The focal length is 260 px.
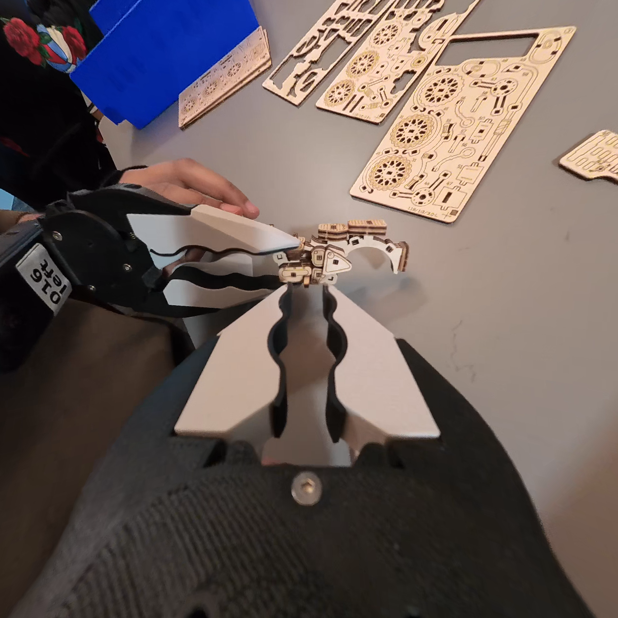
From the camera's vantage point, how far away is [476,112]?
197 mm

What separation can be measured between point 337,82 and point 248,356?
0.32m

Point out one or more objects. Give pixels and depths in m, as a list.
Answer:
- blue bin [160, 57]: 0.380 m
- grey table [501, 334]: 0.152 m

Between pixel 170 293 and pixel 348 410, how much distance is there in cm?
16.9

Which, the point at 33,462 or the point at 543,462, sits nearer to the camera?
the point at 543,462

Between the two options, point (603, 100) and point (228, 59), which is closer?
point (603, 100)

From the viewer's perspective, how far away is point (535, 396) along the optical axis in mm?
138

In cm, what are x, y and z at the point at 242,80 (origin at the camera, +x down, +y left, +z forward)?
(-31.4, 9.1, 35.7)

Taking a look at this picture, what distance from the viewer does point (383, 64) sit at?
0.833 ft

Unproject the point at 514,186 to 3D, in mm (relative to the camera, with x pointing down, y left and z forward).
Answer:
(-81, -137, 172)

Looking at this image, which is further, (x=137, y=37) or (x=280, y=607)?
(x=137, y=37)

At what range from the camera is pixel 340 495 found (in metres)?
0.05

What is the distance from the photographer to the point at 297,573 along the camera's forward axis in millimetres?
40

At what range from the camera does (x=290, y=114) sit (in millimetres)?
298

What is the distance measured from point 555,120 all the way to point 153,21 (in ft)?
1.59

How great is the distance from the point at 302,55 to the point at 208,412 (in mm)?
424

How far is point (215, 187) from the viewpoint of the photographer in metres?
0.18

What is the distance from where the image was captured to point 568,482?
0.12 m
